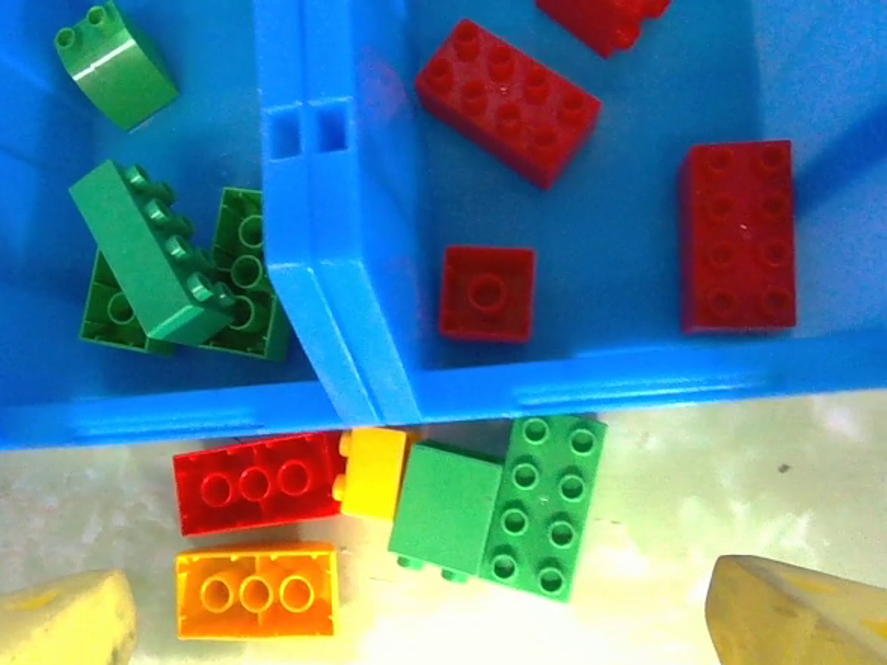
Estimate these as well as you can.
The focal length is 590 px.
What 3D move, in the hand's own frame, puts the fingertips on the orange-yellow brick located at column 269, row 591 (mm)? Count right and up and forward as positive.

-54, -96, 93

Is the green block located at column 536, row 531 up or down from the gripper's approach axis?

down

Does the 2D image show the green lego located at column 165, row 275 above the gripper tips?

yes

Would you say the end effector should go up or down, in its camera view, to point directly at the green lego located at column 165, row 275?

up

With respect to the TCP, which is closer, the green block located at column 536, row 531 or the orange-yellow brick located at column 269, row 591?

green block

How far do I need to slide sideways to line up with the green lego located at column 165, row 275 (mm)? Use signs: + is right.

-83

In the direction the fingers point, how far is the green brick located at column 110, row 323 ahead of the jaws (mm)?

159

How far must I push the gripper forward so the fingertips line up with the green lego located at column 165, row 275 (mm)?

120

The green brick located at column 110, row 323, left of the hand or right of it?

left

